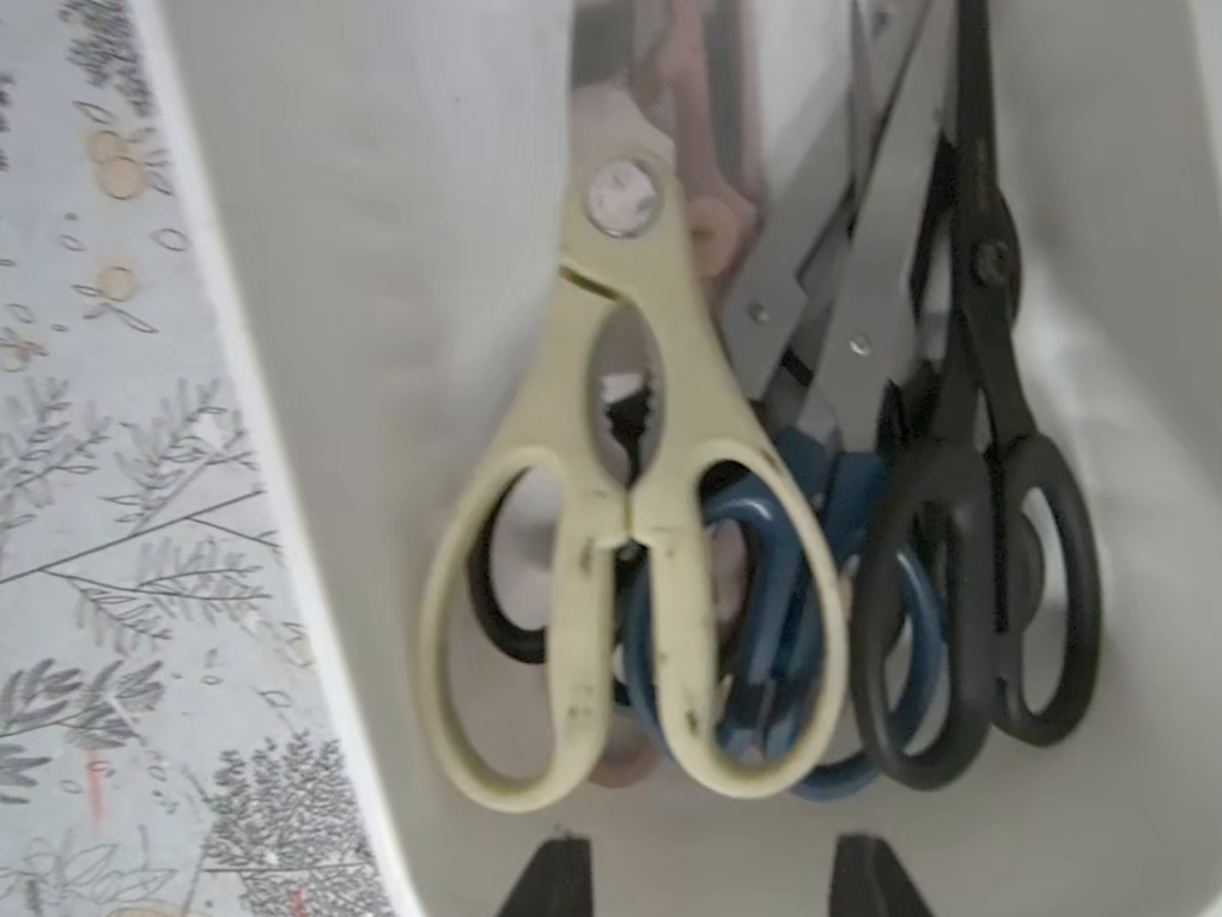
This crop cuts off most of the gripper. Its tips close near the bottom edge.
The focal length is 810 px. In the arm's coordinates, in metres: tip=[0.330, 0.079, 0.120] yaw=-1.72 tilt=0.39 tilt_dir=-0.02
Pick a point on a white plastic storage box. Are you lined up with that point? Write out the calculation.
White plastic storage box: pixel (370, 79)
Spot straight below the gripper: (731, 656)
Gap right in the image: about -0.087 m
Gap up in the image: about 0.118 m
Image right, in the arm's axes = (cos(yaw), sin(yaw)) = (cos(-1.72), sin(-1.72)) = (-0.149, -0.989)
Image up, in the arm's axes = (-sin(yaw), cos(yaw)) = (0.989, -0.149)
Move = gap right * image right + gap up * image up = -0.087 * (-0.149, -0.989) + 0.118 * (0.989, -0.149) = (0.130, 0.068) m
Goal = tip + move = (0.330, 0.079) + (0.130, 0.068) = (0.460, 0.147) m
Length of the move = sqrt(0.130^2 + 0.068^2) = 0.147 m
Lined up (within 0.02 m)? 0.147 >= 0.02, so no
